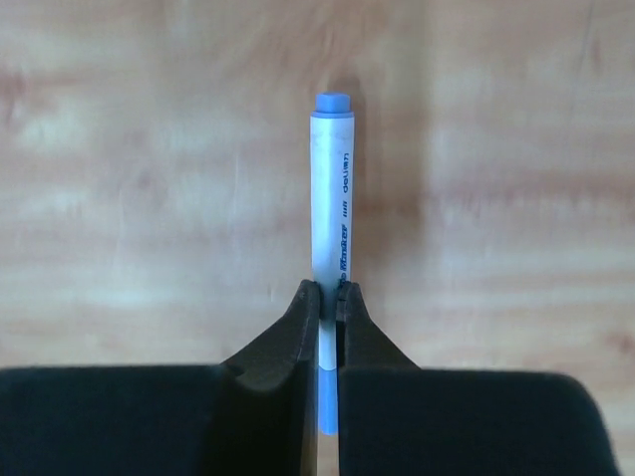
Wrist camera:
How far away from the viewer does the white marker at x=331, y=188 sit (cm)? 12.8 centimeters
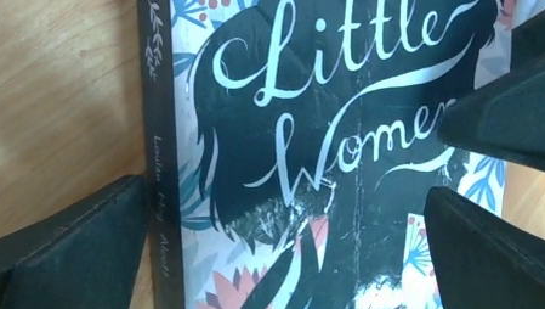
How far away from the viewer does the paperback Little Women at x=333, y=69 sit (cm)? 15.3 centimeters
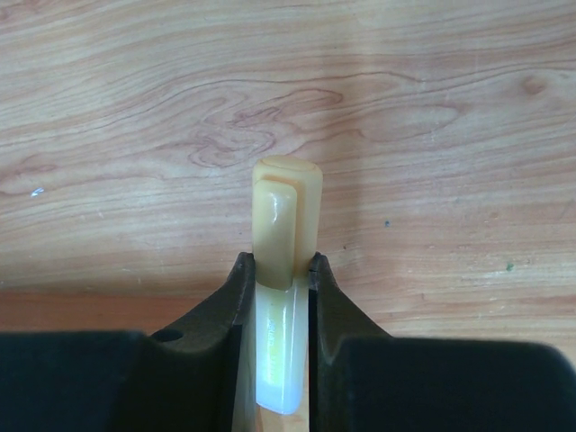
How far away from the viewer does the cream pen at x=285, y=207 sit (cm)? 13.2 centimeters
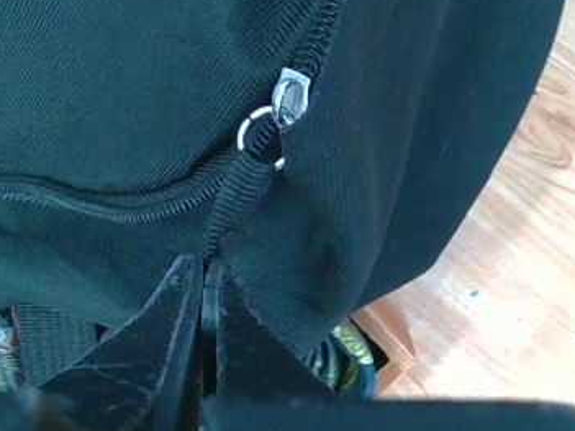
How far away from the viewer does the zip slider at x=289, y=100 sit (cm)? 15.7 centimeters
